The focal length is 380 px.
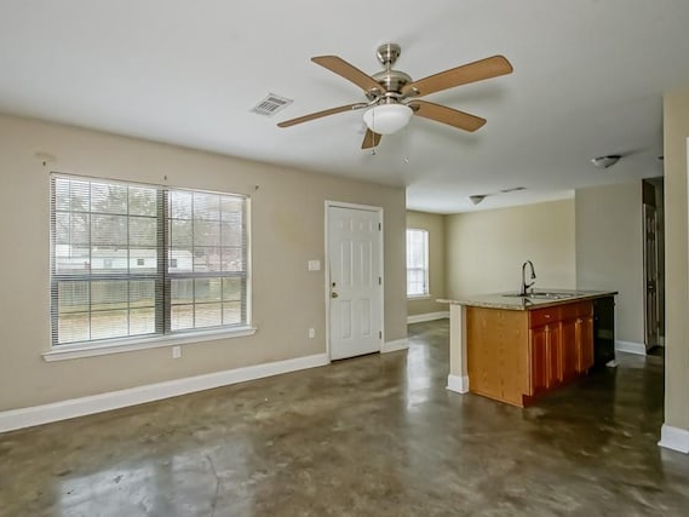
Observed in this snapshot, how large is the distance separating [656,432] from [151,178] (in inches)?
185

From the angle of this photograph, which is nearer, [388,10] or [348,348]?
[388,10]

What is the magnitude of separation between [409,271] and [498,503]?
21.7 feet

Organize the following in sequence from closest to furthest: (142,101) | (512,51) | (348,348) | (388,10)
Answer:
(388,10) → (512,51) → (142,101) → (348,348)

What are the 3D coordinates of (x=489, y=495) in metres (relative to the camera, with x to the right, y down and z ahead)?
(0.80, 1.31, 2.15)

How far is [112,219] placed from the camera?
11.3 ft

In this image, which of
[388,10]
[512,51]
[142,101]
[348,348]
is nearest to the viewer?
[388,10]

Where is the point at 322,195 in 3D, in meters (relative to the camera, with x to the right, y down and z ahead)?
(-0.29, -0.81, 4.96)

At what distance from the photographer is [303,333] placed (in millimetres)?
4756

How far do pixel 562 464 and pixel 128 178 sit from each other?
4.08 meters

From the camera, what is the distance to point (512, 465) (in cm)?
247

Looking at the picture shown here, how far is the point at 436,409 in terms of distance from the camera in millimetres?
3396

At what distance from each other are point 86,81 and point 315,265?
9.89ft

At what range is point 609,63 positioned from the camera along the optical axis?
236 cm

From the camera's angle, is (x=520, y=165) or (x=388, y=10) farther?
(x=520, y=165)

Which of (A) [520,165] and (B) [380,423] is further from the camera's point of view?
(A) [520,165]

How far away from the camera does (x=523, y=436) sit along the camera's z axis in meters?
2.87

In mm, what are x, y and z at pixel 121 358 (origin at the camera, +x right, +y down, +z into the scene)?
(-2046, 922, 3466)

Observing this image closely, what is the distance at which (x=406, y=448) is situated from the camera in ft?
8.83

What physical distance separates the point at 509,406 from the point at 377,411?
1194mm

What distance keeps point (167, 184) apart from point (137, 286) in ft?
3.38

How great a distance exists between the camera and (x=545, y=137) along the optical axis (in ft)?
12.0

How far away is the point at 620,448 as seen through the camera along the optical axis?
2690 mm
